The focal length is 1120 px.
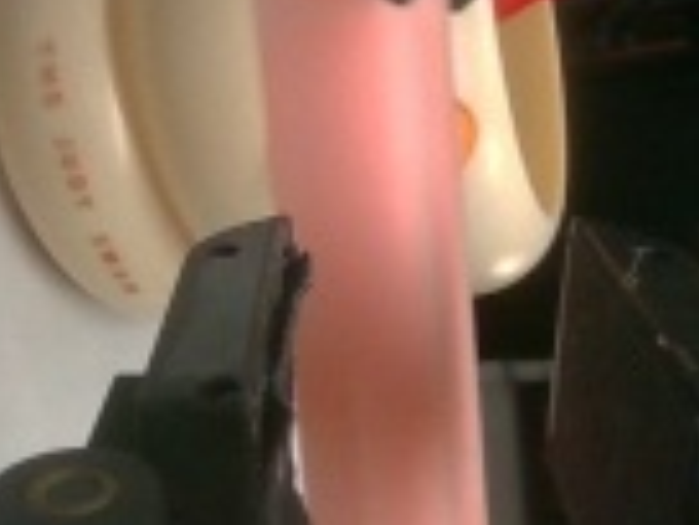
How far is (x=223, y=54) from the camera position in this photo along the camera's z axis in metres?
0.186

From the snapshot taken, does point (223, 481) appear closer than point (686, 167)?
Yes

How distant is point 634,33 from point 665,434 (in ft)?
7.245

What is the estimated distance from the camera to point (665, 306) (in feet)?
0.283

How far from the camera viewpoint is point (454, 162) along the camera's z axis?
11.3cm

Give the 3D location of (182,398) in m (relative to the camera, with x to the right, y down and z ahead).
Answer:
(-0.011, 0.009, 0.071)

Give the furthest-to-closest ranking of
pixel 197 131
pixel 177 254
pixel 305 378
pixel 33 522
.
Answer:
pixel 177 254, pixel 197 131, pixel 305 378, pixel 33 522

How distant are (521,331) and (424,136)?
5.938 feet

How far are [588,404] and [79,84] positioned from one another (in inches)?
5.07

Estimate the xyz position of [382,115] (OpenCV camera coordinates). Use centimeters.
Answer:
(0.3, -1.4, 10.4)

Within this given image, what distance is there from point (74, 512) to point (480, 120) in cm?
12.9

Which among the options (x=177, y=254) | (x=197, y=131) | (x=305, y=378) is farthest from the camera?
(x=177, y=254)

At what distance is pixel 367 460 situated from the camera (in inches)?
4.29

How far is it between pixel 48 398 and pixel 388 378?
13.5 cm

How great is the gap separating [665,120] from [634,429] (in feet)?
6.648

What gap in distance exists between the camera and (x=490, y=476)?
73.03 inches

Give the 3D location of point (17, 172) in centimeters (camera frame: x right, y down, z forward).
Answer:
(-6.2, -1.7, 20.6)

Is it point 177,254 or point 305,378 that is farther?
point 177,254

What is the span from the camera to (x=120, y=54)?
195 mm

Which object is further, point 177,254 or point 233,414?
point 177,254

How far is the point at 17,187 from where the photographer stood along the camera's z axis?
20.9 centimetres

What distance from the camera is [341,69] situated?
10.2 cm

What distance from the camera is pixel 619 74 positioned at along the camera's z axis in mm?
2138
